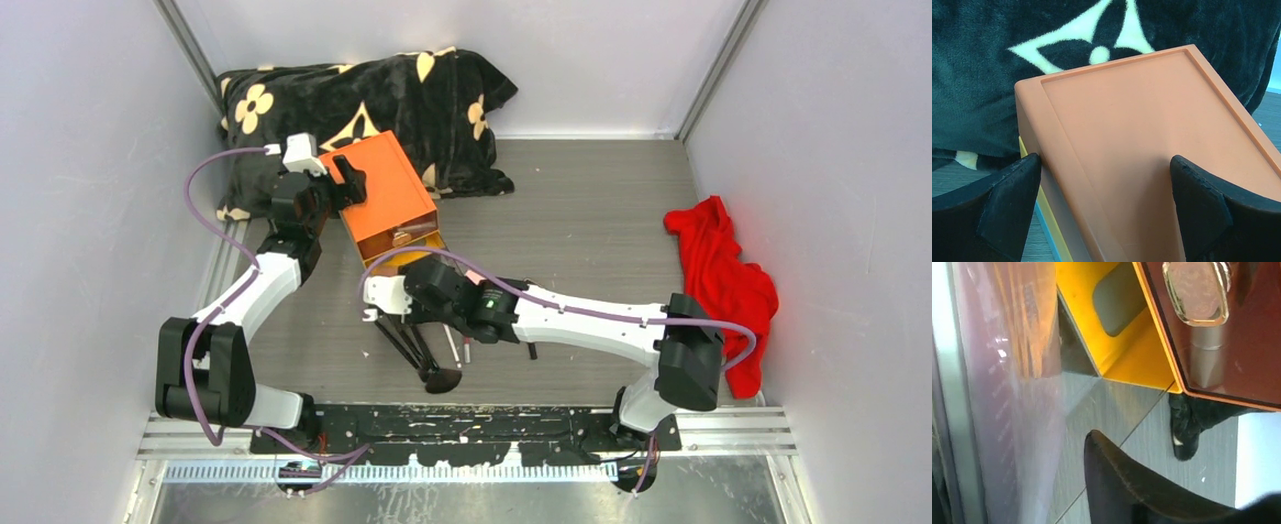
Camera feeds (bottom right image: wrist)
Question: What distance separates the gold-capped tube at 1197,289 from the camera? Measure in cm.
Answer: Around 18.1 cm

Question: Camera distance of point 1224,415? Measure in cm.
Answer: Around 47.7 cm

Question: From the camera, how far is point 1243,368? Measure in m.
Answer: Around 0.216 m

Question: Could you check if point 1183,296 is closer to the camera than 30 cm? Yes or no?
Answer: Yes

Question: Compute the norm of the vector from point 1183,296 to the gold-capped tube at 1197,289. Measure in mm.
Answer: Around 8 mm

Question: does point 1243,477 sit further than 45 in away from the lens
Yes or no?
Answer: No

